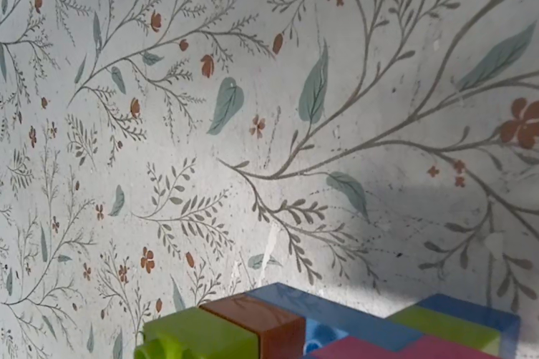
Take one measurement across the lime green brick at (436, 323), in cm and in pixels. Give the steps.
Actual span ≈ 3.3 cm
Endpoints: (399, 311), (500, 344)
Span in pixels = √((500 − 399)² + (344 − 311)²) = 106 px
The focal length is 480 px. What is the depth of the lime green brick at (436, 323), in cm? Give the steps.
Depth = focal length × actual span ÷ span in pixels = 480 × 3.3 ÷ 106 = 14.9 cm
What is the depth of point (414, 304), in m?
0.169
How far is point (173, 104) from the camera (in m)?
0.270
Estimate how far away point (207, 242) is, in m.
0.264
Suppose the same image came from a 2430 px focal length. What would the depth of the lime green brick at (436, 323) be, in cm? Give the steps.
Depth = focal length × actual span ÷ span in pixels = 2430 × 3.3 ÷ 106 = 75.7 cm
